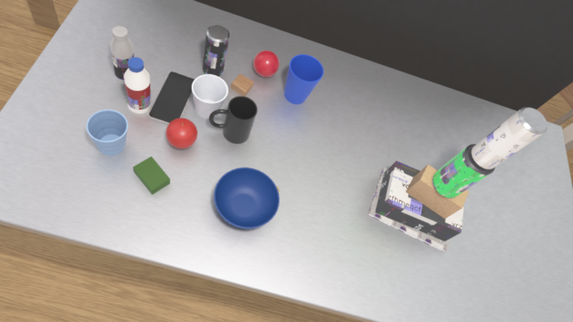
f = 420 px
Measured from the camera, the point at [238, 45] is 1141 mm away.
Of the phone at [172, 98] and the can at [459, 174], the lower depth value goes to the can.
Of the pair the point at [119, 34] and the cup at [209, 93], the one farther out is the cup at [209, 93].
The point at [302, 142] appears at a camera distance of 1042 mm.
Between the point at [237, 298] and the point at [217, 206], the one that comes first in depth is the point at [217, 206].
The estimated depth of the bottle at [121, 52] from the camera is 906 mm.
